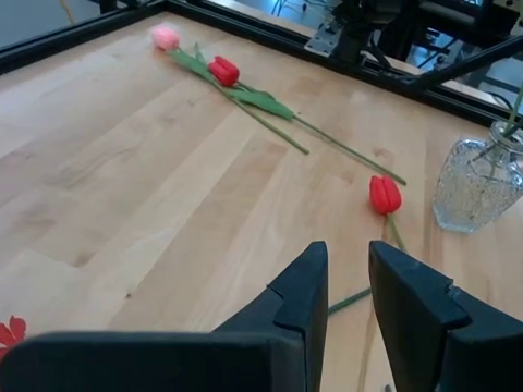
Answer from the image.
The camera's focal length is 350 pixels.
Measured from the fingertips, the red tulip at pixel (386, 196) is 0.30 m away.
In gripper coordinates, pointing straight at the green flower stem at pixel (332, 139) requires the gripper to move down.
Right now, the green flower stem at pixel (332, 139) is 0.40 m from the gripper tips.
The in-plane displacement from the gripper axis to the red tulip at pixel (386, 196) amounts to 0.07 m right and 0.08 m down.
